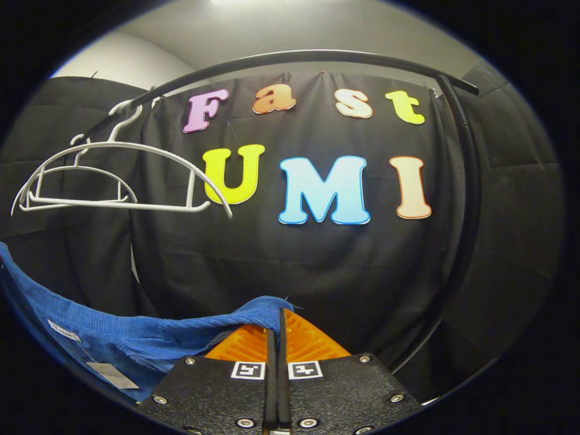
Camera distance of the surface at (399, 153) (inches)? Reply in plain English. The surface at (399, 153) has a depth from the camera of 28.2in.
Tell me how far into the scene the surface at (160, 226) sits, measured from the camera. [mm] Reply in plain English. The surface at (160, 226) appears at a camera distance of 833mm.
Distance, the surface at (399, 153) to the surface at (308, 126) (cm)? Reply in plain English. Going straight from the surface at (399, 153) to the surface at (308, 126) covers 43.1cm.
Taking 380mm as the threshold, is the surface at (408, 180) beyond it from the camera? Yes
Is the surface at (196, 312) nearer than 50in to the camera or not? Yes
